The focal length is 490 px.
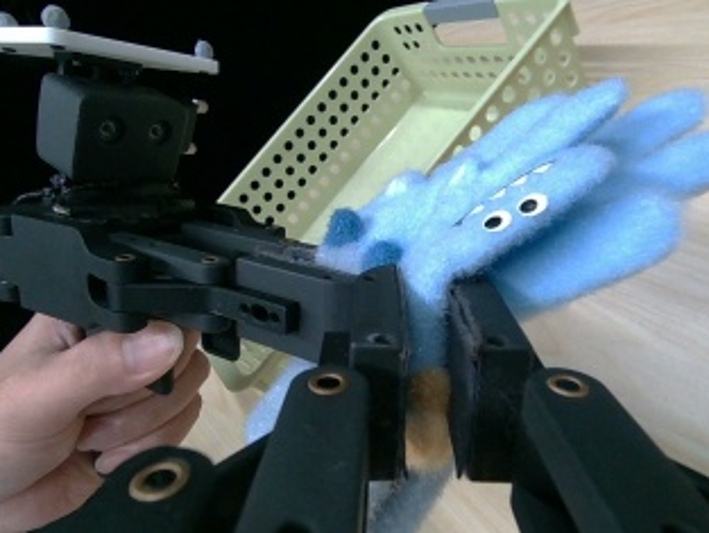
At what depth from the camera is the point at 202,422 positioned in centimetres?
40.6

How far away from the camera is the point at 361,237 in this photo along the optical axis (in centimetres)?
12.2

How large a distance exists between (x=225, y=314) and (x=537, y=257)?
0.085 metres

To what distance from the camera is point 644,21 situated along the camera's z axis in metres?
0.342

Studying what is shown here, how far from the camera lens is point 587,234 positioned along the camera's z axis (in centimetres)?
8.7

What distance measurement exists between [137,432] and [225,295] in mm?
91

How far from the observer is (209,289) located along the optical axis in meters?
0.136

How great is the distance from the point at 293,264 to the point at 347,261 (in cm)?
2.0

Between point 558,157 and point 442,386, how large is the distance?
47 mm

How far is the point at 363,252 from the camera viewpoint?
0.382ft

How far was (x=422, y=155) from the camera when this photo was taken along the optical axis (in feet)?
1.369

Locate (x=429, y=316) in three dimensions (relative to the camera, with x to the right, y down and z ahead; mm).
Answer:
(14, 9, 93)

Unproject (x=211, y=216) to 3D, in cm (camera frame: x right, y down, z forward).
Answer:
(-5.7, -2.0, 19.7)

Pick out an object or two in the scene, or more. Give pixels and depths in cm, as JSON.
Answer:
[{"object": "basket", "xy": [433, 98], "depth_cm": 45.6}, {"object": "glove", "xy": [535, 223], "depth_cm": 8.7}]

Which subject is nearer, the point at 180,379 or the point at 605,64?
the point at 180,379

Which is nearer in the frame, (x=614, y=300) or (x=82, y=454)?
(x=82, y=454)

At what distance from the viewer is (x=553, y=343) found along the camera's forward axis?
0.250 metres

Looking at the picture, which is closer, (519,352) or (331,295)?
(519,352)
